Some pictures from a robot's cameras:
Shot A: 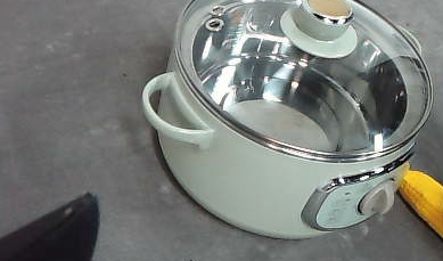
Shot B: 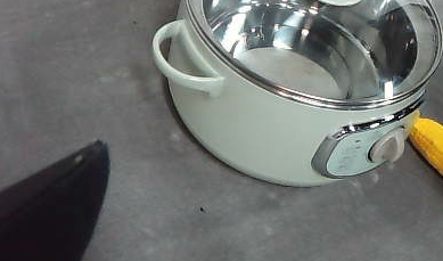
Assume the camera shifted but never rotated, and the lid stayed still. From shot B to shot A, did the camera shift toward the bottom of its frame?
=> No
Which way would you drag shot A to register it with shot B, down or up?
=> Up
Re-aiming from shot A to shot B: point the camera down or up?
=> Down
